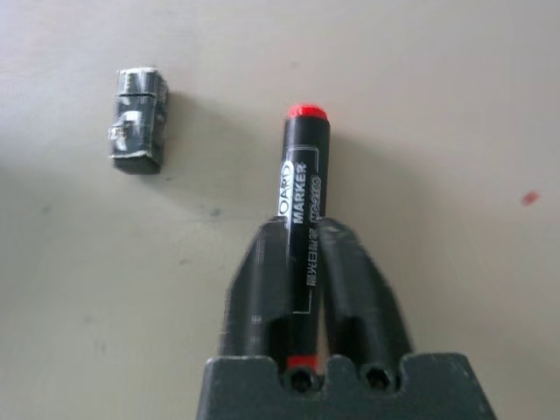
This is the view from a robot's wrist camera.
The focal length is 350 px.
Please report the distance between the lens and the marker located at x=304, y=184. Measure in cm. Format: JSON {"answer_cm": 11.5}
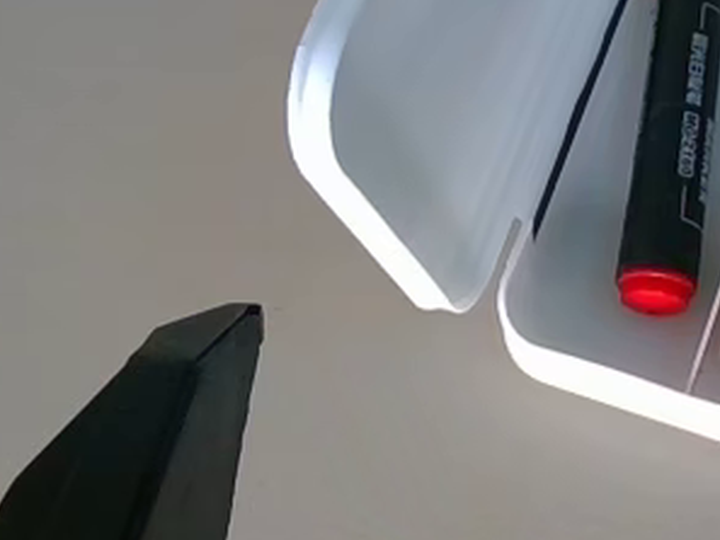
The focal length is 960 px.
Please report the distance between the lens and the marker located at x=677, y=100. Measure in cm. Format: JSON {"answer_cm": 22.2}
